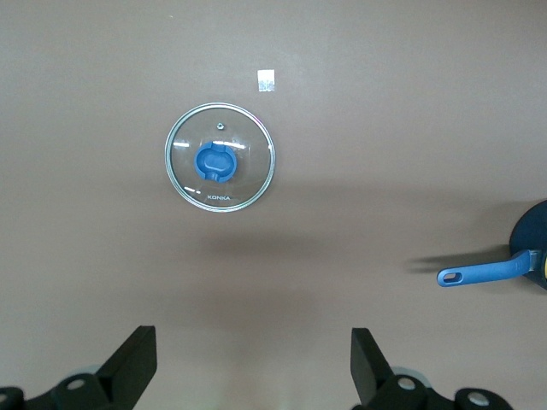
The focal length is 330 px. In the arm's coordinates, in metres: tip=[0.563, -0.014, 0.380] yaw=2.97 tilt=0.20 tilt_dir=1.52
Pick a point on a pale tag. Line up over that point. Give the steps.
Pale tag: pixel (267, 81)
Spot straight below the gripper: (263, 179)
Error right in the image: about 0.010 m
Error up in the image: about 0.148 m
Image right, in the arm's axes = (cos(yaw), sin(yaw)) = (cos(2.97), sin(2.97)) = (-0.985, 0.171)
Image up, in the arm's axes = (-sin(yaw), cos(yaw)) = (-0.171, -0.985)
Move = error right * image right + error up * image up = 0.010 * (-0.985, 0.171) + 0.148 * (-0.171, -0.985) = (-0.035, -0.144) m
Goal = tip + move = (0.563, -0.014) + (-0.035, -0.144) = (0.528, -0.158) m
Length of the move = sqrt((-0.035)^2 + (-0.144)^2) = 0.148 m
Lined up before the move (within 0.02 m)? 0.148 >= 0.02, so no
